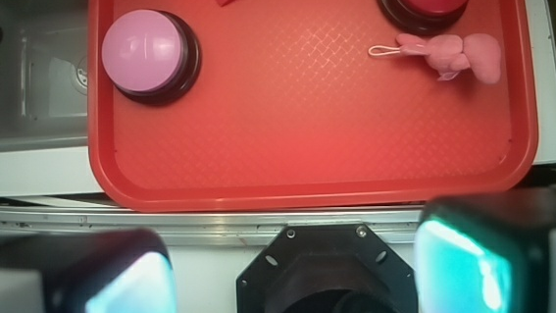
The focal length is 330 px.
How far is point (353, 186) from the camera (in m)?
0.290
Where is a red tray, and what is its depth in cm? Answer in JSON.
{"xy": [290, 121], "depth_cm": 29.5}
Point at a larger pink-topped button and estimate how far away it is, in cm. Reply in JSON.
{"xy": [144, 49], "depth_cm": 26.9}
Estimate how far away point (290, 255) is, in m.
0.268
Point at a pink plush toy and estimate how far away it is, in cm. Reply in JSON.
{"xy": [449, 54], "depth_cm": 27.1}
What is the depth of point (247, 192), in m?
0.288
